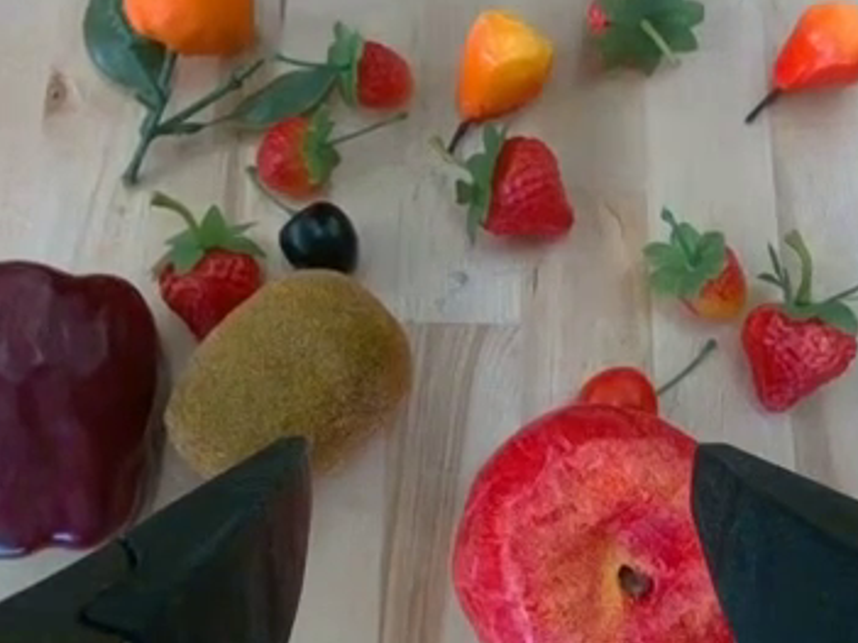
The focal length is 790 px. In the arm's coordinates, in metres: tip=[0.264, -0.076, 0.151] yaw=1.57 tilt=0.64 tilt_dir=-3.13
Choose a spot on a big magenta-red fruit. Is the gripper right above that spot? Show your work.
Big magenta-red fruit: at (592, 553)
Going straight down, the gripper lands at: (477, 518)
Offset right in the picture ≈ 0.027 m
Offset up in the picture ≈ -0.009 m
Picture right, in the arm's axes = (cos(yaw), sin(yaw)) = (cos(1.57), sin(1.57)) = (0.001, 1.000)
Picture up, in the arm's axes = (-sin(yaw), cos(yaw)) = (-1.000, 0.001)
Move = offset right × picture right + offset up × picture up = 0.027 × (0.001, 1.000) + (-0.009) × (-1.000, 0.001) = (0.009, 0.027) m
New position = tip + move = (0.264, -0.076) + (0.009, 0.027) = (0.273, -0.049) m
Length of the move = √(0.009² + 0.027²) = 0.028 m
Lined up (within 0.02 m)? 0.028 ≥ 0.02, so no
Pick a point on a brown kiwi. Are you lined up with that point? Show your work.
Brown kiwi: at (294, 365)
Going straight down, the gripper lands at: (477, 518)
Offset right in the picture ≈ -0.048 m
Offset up in the picture ≈ 0.040 m
Picture right, in the arm's axes = (cos(yaw), sin(yaw)) = (cos(1.57), sin(1.57)) = (0.001, 1.000)
Picture up, in the arm's axes = (-sin(yaw), cos(yaw)) = (-1.000, 0.001)
Move = offset right × picture right + offset up × picture up = -0.048 × (0.001, 1.000) + 0.040 × (-1.000, 0.001) = (-0.040, -0.048) m
New position = tip + move = (0.264, -0.076) + (-0.040, -0.048) = (0.224, -0.124) m
Length of the move = √((-0.040)² + (-0.048)²) = 0.062 m
Lined up (within 0.02 m)? 0.062 ≥ 0.02, so no
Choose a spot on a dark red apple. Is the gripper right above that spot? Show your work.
Dark red apple: at (35, 399)
Going straight down, the gripper lands at: (477, 518)
Offset right in the picture ≈ -0.115 m
Offset up in the picture ≈ 0.030 m
Picture right, in the arm's axes = (cos(yaw), sin(yaw)) = (cos(1.57), sin(1.57)) = (0.001, 1.000)
Picture up, in the arm's axes = (-sin(yaw), cos(yaw)) = (-1.000, 0.001)
Move = offset right × picture right + offset up × picture up = -0.115 × (0.001, 1.000) + 0.030 × (-1.000, 0.001) = (-0.030, -0.115) m
New position = tip + move = (0.264, -0.076) + (-0.030, -0.115) = (0.234, -0.191) m
Length of the move = √((-0.030)² + (-0.115)²) = 0.119 m
Lined up (within 0.02 m)? 0.119 ≥ 0.02, so no
